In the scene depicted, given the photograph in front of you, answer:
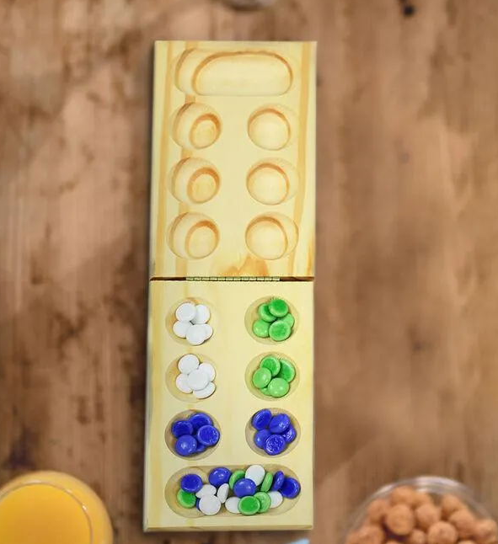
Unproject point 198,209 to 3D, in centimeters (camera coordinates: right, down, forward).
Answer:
(-4, -5, 98)

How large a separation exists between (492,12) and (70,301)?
46 cm

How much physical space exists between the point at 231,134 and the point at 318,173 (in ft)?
0.28

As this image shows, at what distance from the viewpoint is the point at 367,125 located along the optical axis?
99 cm

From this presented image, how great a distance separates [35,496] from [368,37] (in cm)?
48

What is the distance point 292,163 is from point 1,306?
0.93 feet

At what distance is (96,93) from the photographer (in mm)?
999

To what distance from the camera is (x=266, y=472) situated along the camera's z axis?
964mm

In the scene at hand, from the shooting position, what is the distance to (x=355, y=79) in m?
0.99

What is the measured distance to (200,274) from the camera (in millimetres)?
975

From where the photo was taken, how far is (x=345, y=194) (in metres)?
0.99

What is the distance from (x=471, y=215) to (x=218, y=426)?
0.92 feet

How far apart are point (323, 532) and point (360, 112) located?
0.36m

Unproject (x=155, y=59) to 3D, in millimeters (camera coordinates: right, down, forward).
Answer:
(-83, -188, 980)

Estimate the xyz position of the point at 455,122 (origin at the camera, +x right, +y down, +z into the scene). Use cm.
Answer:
(18, -13, 99)

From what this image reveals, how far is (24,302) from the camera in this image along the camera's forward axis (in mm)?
994

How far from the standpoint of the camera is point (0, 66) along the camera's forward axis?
100cm

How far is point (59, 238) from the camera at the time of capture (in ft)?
3.27
